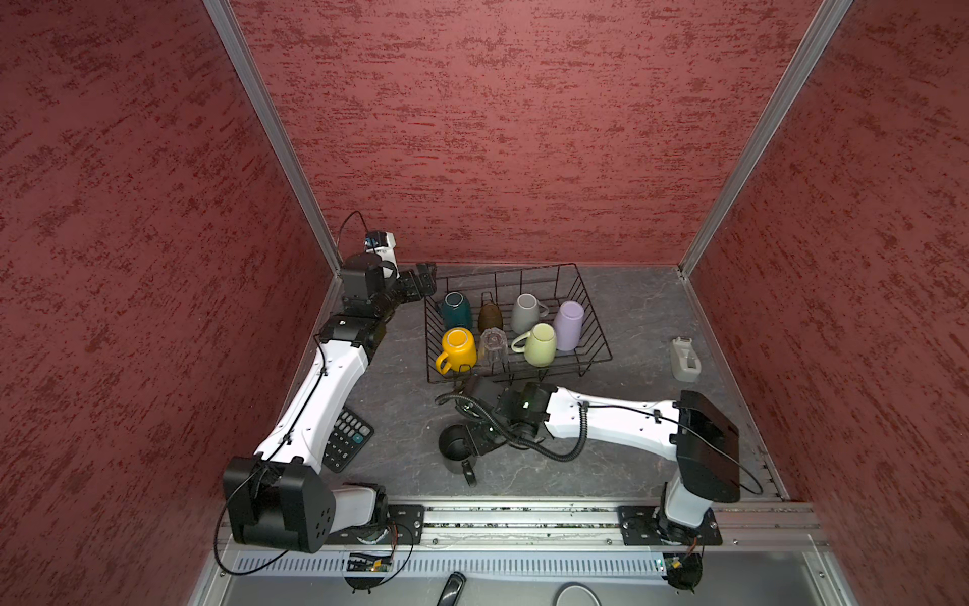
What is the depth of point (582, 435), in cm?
47.9
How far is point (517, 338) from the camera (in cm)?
94.9
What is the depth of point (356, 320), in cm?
56.9
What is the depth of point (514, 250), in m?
1.230
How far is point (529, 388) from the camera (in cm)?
59.3
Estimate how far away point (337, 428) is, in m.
0.861
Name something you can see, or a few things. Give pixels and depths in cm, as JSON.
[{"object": "teal green cup", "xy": [455, 309], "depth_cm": 95.1}]
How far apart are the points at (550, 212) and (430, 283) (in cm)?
54.3
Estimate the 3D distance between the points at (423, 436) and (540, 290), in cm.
56.3
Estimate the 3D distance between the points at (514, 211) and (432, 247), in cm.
30.7
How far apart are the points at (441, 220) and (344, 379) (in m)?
0.720
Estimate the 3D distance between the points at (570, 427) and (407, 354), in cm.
60.1
